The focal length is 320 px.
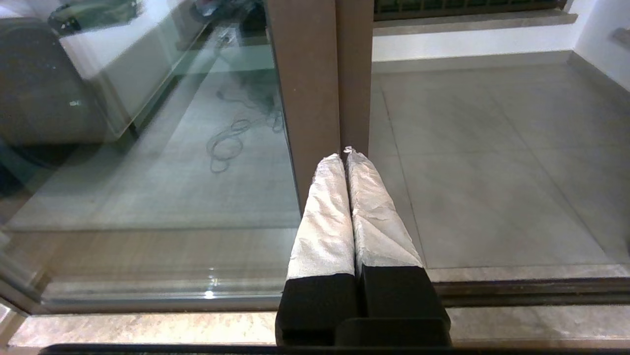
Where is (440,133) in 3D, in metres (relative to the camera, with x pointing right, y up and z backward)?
(0.633, 0.239, -1.612)

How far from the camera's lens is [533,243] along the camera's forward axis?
1193 millimetres

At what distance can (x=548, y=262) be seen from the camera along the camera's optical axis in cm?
114.4

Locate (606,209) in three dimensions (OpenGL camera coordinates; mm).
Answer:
(1150, -110, -1247)

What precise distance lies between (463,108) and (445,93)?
156mm

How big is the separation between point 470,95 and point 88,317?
2.040 metres

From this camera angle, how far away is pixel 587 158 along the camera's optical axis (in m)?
1.410

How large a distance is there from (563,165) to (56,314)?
6.997 feet

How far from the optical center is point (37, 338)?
44.38 inches

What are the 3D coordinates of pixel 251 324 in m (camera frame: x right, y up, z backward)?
(-0.208, -0.474, -1.065)

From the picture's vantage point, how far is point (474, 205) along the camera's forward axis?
4.322 ft

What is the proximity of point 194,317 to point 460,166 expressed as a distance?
125.5cm

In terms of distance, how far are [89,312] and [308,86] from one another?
1271 millimetres

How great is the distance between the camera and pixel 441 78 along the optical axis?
1899 millimetres

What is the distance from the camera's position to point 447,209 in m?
1.318

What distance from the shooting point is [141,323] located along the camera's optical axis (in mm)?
1118

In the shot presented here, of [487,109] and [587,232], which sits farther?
[487,109]

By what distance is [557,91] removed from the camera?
1.701 meters

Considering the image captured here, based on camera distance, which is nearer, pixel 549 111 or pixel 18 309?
pixel 18 309

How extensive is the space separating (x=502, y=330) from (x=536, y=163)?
821 mm
